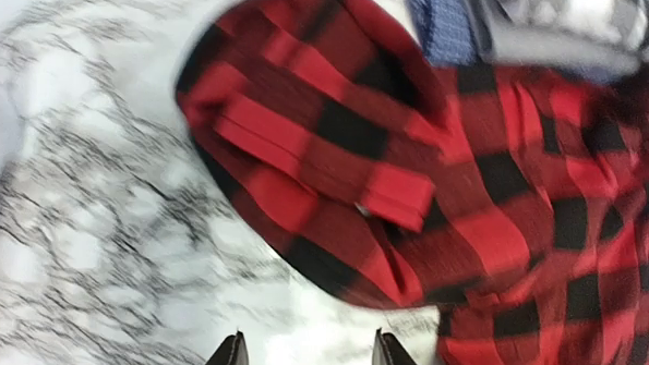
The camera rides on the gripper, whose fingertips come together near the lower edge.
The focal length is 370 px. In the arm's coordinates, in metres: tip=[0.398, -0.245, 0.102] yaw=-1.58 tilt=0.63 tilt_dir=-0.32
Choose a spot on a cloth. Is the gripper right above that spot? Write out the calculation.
Cloth: pixel (439, 14)
Where the gripper would land: (272, 292)
Gap right in the image ≈ 0.100 m
Gap up in the image ≈ 0.159 m
Image right, in the arm's axes = (cos(yaw), sin(yaw)) = (cos(-1.58), sin(-1.58)) = (-0.009, -1.000)
Image up, in the arm's axes = (-sin(yaw), cos(yaw)) = (1.000, -0.009)
Move = gap right × image right + gap up × image up = 0.100 × (-0.009, -1.000) + 0.159 × (1.000, -0.009) = (0.158, -0.101) m
New position = tip + move = (0.398, -0.245) + (0.158, -0.101) = (0.556, -0.346) m
Length of the move = √(0.158² + (-0.101)²) = 0.188 m
Lined up (within 0.02 m)? 0.188 ≥ 0.02, so no
